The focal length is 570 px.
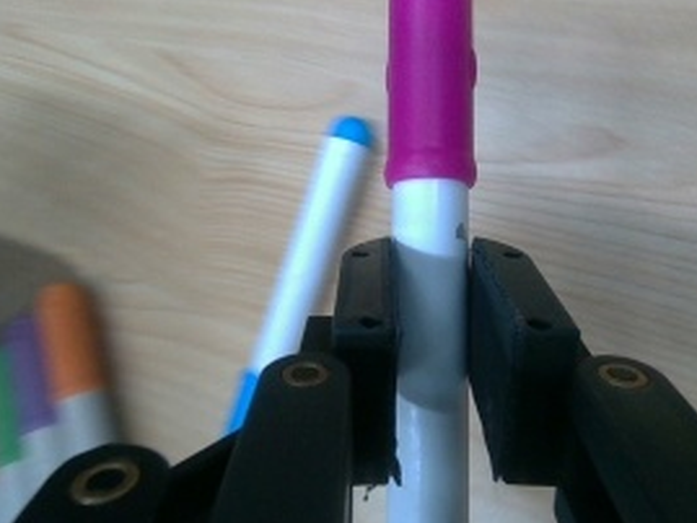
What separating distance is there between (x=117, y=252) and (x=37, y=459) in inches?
3.26

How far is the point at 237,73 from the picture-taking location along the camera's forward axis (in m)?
0.23

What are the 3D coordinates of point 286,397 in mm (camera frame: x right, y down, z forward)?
(-7, 16, 68)

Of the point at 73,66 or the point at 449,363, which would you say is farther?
the point at 73,66

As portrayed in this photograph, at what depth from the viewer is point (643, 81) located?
0.16 meters

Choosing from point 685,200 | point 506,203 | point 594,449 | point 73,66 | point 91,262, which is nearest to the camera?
point 594,449

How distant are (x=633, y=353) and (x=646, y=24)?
0.10m

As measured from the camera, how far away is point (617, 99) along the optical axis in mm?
165

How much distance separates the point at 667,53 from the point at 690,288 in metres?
0.07

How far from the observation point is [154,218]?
0.23 metres

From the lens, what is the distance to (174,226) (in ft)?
0.74

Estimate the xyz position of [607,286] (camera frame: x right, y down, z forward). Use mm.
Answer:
(74, 7, 157)

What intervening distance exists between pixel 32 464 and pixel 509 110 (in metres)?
0.21

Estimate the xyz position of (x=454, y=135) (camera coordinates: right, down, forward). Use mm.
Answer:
(19, -22, 99)

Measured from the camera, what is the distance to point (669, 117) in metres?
0.16

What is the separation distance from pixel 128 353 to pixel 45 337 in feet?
0.10

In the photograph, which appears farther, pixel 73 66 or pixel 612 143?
pixel 73 66

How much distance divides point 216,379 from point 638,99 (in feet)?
0.55

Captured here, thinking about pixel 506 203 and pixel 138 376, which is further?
pixel 138 376

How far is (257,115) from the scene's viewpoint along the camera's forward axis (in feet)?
0.72

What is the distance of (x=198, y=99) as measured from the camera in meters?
0.23

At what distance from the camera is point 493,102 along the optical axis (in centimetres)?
18.1

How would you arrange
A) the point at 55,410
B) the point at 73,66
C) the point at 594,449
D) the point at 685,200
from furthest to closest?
the point at 73,66 → the point at 55,410 → the point at 685,200 → the point at 594,449
